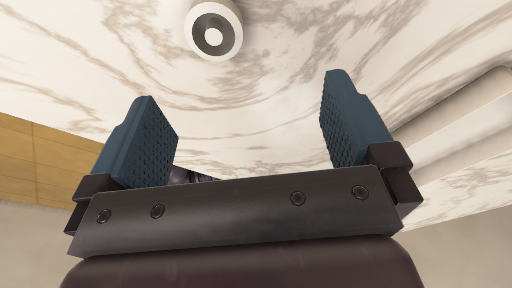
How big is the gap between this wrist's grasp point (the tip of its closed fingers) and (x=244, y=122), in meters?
0.23

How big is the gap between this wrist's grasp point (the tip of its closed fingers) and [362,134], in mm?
71

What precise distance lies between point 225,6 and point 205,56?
56 millimetres

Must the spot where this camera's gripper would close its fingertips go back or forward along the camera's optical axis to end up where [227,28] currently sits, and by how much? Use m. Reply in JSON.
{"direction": "forward", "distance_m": 0.106}

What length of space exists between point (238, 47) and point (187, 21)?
55 millimetres

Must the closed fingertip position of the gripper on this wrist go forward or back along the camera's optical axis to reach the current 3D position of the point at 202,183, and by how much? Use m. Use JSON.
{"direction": "back", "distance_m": 0.059}

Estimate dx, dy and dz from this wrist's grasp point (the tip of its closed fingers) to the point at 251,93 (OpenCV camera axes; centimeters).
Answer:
(0.2, -5.3, 18.3)

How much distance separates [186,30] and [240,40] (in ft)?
0.18

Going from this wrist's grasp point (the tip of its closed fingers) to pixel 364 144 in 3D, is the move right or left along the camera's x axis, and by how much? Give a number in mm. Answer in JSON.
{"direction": "right", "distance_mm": 49}

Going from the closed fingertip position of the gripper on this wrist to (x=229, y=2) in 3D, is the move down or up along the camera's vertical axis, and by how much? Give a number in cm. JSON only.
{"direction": "up", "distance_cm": 11.9}

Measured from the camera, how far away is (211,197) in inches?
2.62

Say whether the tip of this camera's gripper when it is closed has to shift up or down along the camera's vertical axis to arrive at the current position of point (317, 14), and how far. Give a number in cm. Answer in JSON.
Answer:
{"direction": "up", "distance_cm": 12.0}

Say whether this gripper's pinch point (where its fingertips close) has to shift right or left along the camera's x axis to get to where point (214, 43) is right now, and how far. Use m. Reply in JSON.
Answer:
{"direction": "left", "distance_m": 0.035}

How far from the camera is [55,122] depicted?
1.123 ft

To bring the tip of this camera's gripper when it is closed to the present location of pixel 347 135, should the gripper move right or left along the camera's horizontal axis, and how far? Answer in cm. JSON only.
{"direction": "right", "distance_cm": 4.7}

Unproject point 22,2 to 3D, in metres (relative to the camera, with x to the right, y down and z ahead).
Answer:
(-0.233, -0.141, 0.213)

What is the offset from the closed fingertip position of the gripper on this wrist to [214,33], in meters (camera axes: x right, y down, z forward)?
(-0.033, -0.090, 0.085)

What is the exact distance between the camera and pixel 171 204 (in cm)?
6.7

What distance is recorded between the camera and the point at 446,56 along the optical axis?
278mm

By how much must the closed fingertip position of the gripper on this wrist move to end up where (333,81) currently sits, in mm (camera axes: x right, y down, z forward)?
(46, -9, -25)
